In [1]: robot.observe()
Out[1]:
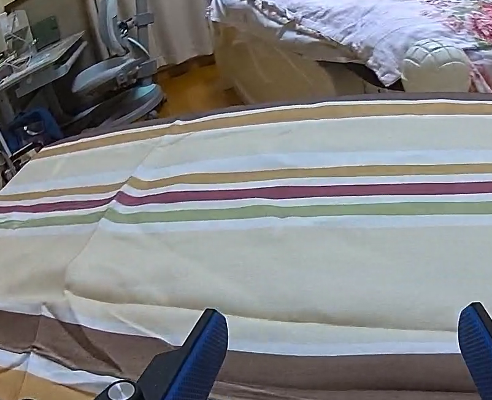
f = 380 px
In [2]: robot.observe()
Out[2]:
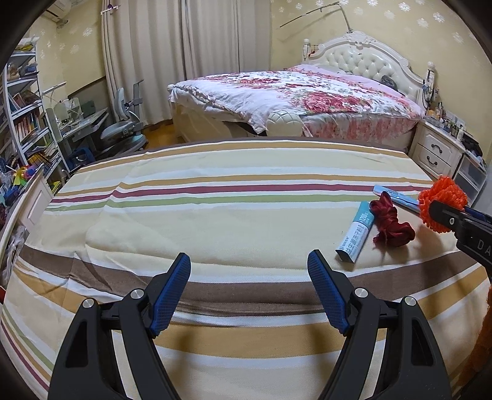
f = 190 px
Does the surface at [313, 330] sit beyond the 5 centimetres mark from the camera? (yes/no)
Yes

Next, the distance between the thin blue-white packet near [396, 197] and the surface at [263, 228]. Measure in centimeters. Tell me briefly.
approx 18.0 centimetres

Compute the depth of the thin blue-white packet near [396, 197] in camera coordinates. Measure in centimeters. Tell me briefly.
18.6 centimetres from the camera.

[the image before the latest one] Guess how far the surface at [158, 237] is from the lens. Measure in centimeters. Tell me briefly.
Maybe 24.3 centimetres.

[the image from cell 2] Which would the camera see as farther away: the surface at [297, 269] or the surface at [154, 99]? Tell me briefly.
The surface at [154, 99] is further.

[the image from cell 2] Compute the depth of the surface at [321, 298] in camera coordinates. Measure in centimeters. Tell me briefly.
Depth: 8.9 centimetres.

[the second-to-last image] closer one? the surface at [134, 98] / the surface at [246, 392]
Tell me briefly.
the surface at [246, 392]

